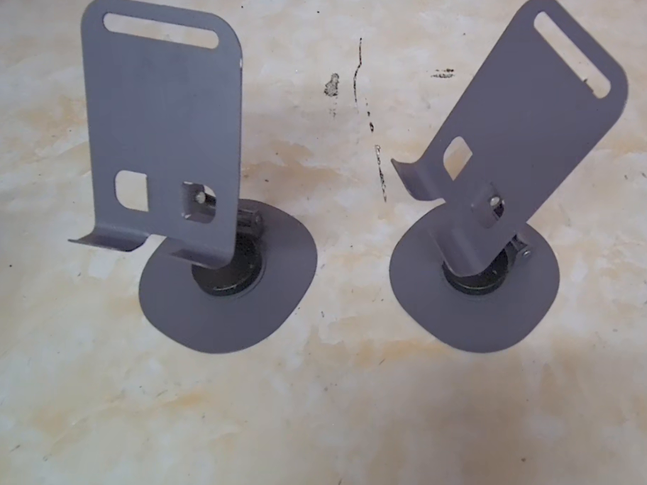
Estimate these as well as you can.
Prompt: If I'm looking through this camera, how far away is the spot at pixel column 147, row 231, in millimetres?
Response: 206

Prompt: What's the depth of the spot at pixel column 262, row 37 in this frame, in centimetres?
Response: 37.0

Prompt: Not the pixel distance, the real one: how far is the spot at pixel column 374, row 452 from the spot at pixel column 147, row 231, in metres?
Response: 0.123

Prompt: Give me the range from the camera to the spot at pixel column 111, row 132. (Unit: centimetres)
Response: 20.0

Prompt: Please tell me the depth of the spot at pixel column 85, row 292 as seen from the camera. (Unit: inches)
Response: 10.4

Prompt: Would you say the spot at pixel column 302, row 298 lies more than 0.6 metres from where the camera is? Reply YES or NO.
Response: NO.

